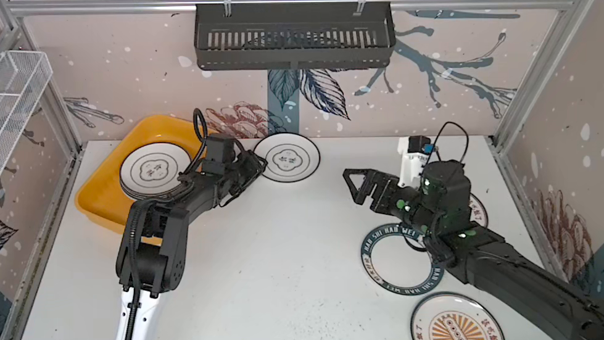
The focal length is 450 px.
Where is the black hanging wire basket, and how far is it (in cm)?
(255, 37), 107.1 cm
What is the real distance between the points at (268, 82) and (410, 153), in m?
0.486
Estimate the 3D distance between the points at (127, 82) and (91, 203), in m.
0.312
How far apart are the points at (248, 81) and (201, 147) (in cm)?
27.5
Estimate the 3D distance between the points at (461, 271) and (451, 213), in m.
0.084
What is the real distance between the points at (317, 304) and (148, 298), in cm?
38.9
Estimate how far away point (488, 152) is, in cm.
121.1
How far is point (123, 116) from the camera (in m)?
1.209
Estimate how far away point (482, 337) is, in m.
0.880
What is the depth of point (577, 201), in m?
0.985
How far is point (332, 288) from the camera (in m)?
0.954
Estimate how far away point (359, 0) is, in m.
0.919
